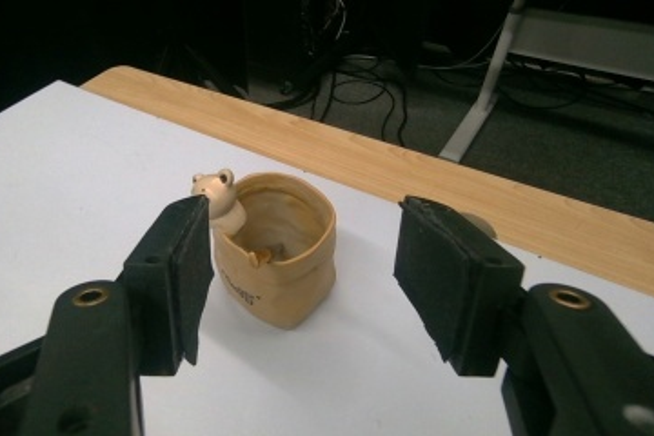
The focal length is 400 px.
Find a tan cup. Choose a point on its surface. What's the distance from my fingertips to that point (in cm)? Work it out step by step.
Where the fingertips would meet: at (304, 240), depth ≈ 11.2 cm
Tan cup: at (275, 267), depth ≈ 21.3 cm
Forward = object depth − fingertip depth = 21.3 − 11.2 = 10.1 cm
Right of the fingertips ≈ -0.8 cm
Down from the fingertips ≈ 2.1 cm
Total distance = √(forward² + right² + down²) = √(10.1² + (-0.8)² + 2.1²) = 10.3 cm
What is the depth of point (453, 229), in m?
0.085
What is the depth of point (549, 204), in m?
0.350
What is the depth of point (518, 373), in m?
0.070
